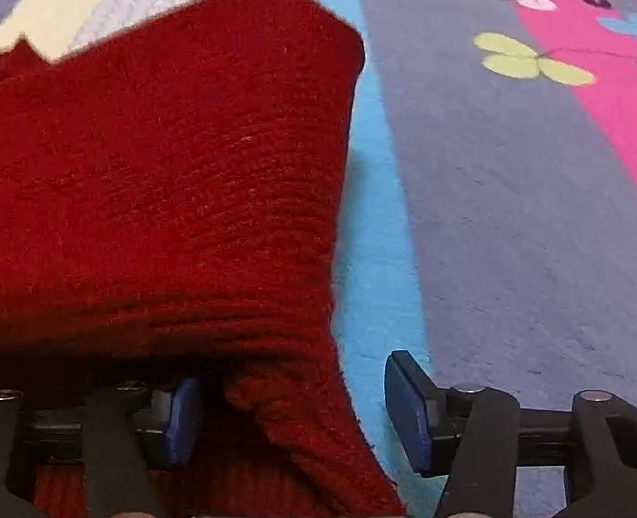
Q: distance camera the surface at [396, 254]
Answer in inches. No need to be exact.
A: 9 in.
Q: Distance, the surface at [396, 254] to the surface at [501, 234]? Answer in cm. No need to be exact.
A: 5 cm.
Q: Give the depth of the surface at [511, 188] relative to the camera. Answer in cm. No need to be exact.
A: 25 cm.
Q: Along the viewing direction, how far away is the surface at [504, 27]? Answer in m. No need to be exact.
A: 0.36 m.
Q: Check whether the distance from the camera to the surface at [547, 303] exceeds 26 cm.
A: No.
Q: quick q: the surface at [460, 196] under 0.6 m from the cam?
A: Yes.
